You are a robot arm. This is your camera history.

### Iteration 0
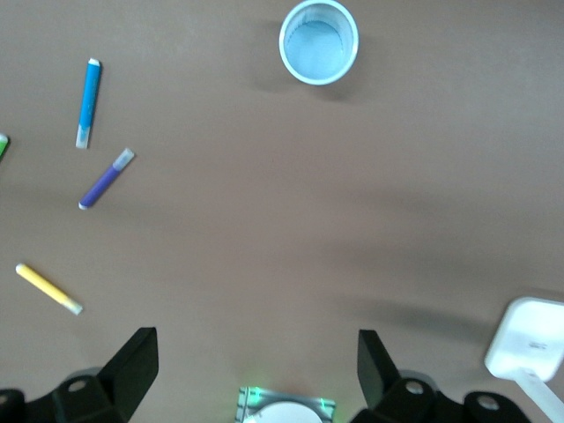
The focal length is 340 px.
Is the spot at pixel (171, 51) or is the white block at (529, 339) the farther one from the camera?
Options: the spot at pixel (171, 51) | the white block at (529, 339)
the white block at (529, 339)

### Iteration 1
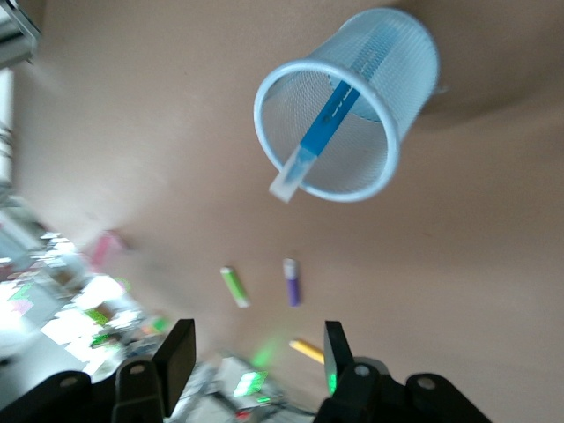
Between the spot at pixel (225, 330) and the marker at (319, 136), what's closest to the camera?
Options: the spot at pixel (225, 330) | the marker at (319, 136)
the marker at (319, 136)
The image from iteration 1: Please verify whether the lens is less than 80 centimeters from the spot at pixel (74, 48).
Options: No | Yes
Yes
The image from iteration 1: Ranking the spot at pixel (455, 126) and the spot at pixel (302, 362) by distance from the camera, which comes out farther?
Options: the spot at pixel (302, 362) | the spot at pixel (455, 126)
the spot at pixel (302, 362)
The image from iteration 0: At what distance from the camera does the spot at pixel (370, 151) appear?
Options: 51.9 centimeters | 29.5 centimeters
51.9 centimeters
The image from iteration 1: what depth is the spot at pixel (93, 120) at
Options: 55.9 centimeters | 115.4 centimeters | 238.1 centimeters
55.9 centimeters
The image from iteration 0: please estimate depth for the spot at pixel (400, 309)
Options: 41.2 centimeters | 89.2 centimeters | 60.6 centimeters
60.6 centimeters
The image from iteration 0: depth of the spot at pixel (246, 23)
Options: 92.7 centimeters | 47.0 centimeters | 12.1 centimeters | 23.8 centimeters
47.0 centimeters
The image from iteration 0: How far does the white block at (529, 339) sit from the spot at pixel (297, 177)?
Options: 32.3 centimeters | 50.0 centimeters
50.0 centimeters
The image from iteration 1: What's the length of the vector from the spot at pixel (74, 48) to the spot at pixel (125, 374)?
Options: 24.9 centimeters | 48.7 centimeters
48.7 centimeters
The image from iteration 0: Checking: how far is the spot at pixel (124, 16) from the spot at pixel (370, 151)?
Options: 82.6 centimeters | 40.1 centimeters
40.1 centimeters
